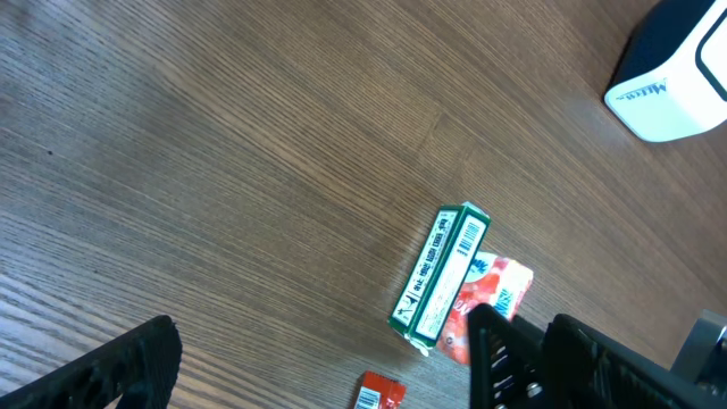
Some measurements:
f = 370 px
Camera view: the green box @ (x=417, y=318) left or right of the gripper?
right

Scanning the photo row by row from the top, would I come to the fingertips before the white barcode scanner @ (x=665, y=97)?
no

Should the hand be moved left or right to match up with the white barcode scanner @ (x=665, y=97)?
right

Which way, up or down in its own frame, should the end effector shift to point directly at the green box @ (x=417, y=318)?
down

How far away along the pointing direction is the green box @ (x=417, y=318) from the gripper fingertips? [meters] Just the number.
0.109

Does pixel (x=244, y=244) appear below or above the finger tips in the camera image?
above

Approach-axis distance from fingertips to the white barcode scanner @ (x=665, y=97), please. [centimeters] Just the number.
24.7

